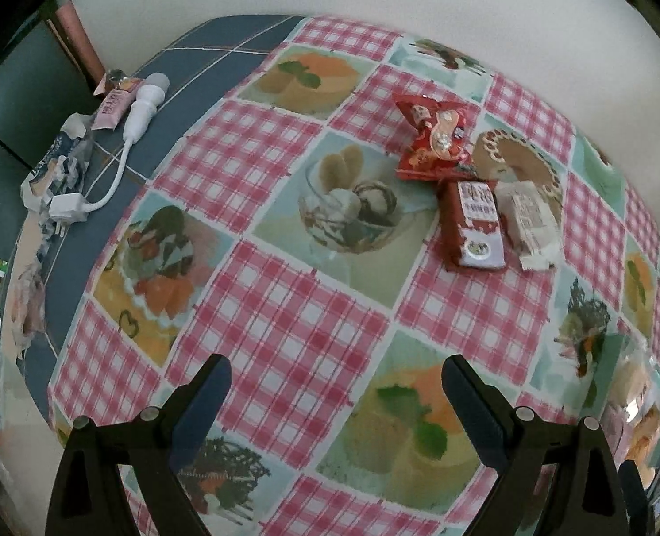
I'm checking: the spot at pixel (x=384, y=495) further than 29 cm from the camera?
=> No.
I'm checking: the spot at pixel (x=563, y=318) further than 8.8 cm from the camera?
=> Yes.
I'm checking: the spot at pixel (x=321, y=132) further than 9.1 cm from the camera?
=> Yes.
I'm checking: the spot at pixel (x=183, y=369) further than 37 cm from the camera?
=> No.
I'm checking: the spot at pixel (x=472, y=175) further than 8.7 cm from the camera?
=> Yes.
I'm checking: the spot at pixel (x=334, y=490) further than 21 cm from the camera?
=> No.
